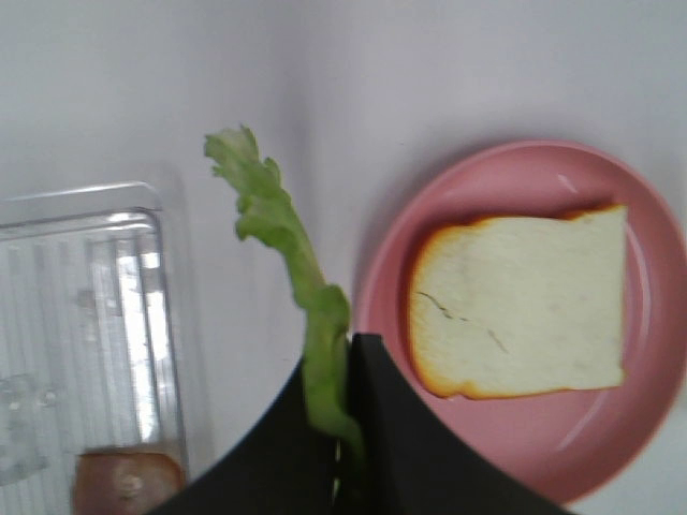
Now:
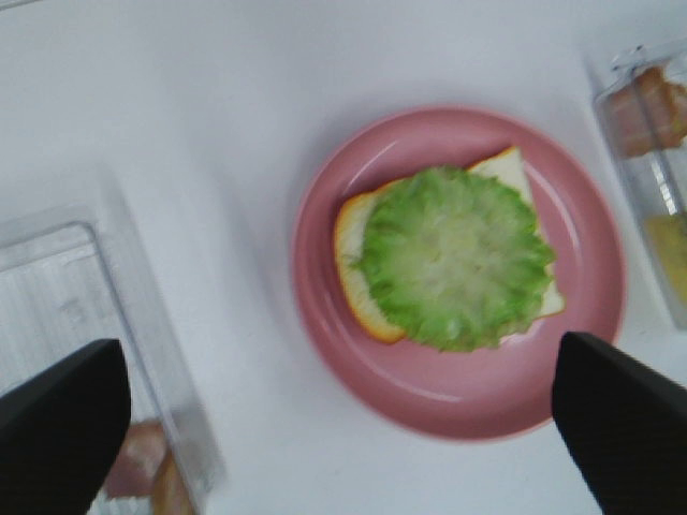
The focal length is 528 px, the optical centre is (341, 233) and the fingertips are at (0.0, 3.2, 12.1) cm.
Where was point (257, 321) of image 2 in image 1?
[300, 344]
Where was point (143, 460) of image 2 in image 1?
[134, 494]
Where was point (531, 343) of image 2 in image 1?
[578, 412]
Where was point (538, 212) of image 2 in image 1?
[624, 281]
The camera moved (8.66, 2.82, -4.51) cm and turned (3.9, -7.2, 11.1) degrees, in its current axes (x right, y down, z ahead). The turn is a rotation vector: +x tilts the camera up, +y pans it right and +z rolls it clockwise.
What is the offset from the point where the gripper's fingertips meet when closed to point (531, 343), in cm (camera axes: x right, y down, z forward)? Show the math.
Match in image 1: (578, 412)
Lens distortion: small
Corrected for the turn = (578, 412) rotated by (-3.9, 7.2, -11.1) degrees = (707, 407)
Shift in x = 707 - 531 = 176 px
Pixels from centre = 707 - 341 = 366 px
Depth = (focal length * move right - pixels from centre * move ahead) / shift = (528 * 8.66 - 366 * (-4.51)) / 176 = (4572.48 - (-1650.66)) / 176 = 6223.14 / 176 = 35.4 cm
Right of the camera = (x - centre x) * depth / focal length = (531 - 341) * 35.4 / 528 = 12.7 cm
Down from the camera = (y - centre y) * depth / focal length = (343 - 233) * 35.4 / 528 = 7.4 cm
From the fingertips = (right, down, depth) - fingertips = (12.7, 7.4, 35.4) - (0.0, 3.2, 12.1) = (12.7, 4.2, 23.3) cm
Between the fingers? no
